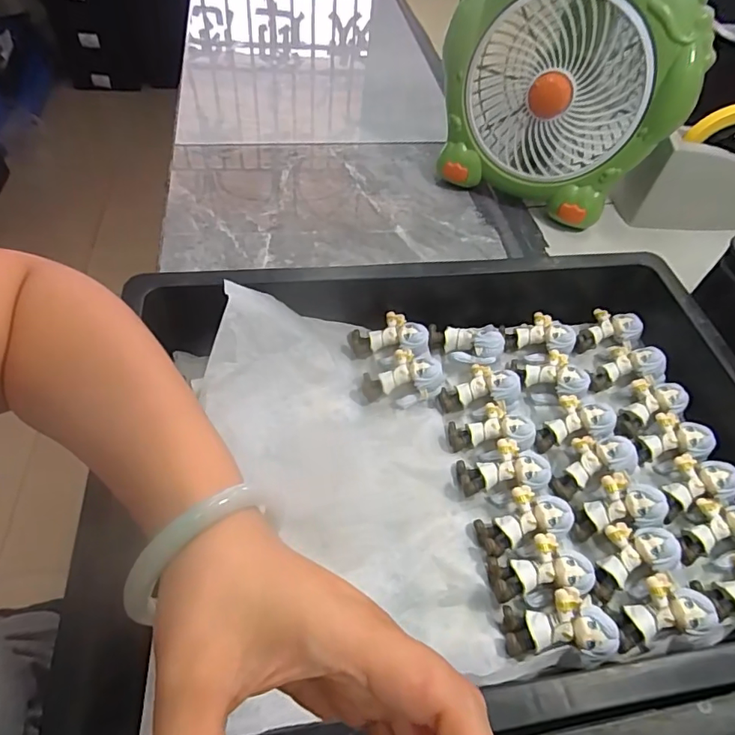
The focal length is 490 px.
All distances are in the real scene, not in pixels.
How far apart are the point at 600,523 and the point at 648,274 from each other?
0.732ft

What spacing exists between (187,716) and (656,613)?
0.280 m

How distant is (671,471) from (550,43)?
1.435 ft

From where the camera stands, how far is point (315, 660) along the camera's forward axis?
14.1cm

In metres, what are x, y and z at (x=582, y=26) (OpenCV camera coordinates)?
(0.206, -0.328, 0.474)

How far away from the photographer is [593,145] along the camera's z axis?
53.5cm

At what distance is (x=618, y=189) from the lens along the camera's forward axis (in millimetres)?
599

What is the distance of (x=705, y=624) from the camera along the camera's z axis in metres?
0.289

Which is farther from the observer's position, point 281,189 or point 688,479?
point 281,189

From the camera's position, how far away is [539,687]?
0.237 meters

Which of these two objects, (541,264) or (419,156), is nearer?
(541,264)

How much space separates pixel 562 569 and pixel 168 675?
0.805 feet

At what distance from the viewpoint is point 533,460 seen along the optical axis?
1.125ft

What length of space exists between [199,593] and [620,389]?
0.372m

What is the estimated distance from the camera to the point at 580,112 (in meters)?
0.526

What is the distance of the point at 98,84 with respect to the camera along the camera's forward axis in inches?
84.19

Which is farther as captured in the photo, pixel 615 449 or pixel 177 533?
pixel 615 449

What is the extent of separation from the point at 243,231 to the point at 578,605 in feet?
1.548

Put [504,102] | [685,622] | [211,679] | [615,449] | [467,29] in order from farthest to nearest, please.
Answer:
[504,102] > [467,29] > [615,449] > [685,622] > [211,679]

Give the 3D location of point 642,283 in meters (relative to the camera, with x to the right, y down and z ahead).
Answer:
(0.239, -0.073, 0.430)

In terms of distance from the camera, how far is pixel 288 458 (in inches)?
13.23

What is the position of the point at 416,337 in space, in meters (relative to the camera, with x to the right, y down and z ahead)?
(0.040, -0.025, 0.403)

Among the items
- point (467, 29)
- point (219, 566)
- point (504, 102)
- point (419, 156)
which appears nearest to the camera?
point (219, 566)
